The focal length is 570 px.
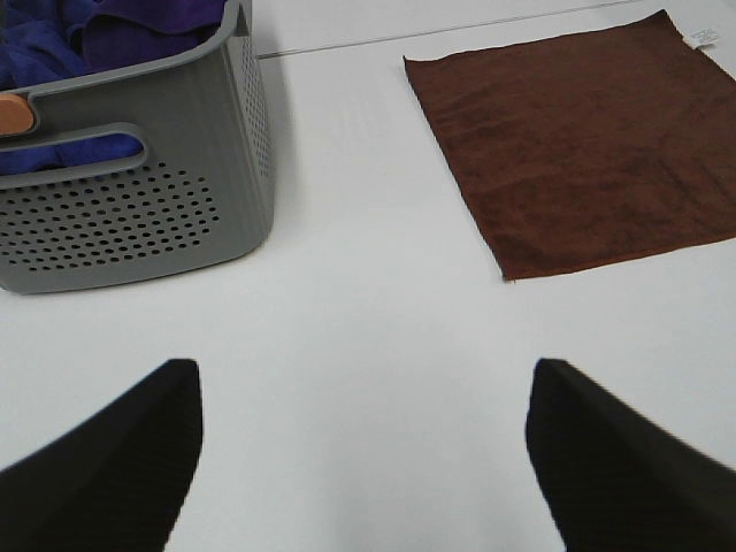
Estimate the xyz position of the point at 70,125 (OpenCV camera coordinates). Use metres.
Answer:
(-0.168, -0.071, 0.326)

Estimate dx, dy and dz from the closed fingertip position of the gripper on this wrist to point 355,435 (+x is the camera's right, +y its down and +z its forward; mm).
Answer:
(-7, 91, 258)

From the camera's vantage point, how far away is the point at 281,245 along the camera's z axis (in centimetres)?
49.6

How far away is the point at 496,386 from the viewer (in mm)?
396

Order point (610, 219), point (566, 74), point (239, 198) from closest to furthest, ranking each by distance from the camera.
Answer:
point (239, 198) < point (610, 219) < point (566, 74)

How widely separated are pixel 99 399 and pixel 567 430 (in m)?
0.386

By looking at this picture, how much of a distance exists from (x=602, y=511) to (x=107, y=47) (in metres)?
0.477

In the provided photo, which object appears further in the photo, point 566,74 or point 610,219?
point 566,74

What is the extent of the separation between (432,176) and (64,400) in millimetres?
358

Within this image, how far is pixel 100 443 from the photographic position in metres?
0.083

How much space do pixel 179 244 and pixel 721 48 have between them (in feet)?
2.093

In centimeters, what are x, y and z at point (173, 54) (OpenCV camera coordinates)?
(-15.8, -16.1, 46.8)

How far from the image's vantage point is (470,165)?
55.1 centimetres

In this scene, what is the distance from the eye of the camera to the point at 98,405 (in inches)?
15.88

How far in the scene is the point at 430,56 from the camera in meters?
0.684

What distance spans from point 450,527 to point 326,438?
94mm

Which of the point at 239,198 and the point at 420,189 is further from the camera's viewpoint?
the point at 420,189

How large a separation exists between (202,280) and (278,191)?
11.8cm

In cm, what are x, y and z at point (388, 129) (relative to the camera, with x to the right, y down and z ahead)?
(2.3, -12.8, 59.7)

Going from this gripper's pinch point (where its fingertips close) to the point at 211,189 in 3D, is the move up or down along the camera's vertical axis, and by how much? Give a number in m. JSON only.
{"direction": "up", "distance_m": 0.076}

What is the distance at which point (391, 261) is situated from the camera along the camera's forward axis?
1.563ft

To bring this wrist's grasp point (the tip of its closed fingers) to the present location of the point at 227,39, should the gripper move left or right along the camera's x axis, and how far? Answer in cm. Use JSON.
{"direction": "left", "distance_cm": 7.7}

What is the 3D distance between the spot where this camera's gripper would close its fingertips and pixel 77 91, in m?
0.268

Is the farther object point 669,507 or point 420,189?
point 420,189

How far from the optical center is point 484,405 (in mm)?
387

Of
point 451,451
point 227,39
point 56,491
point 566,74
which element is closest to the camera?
point 56,491

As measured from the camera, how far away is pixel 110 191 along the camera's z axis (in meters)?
0.381
